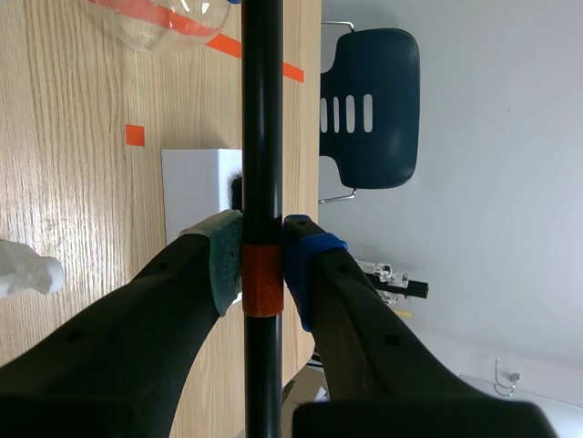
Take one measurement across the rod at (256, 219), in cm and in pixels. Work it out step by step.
Real size ≈ 1.3 cm
Endpoints: (243, 219), (281, 219)
Size in the image = 281 − 243 = 38 px
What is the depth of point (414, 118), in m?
1.039
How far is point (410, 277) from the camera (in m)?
2.029
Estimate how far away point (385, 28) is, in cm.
95.9
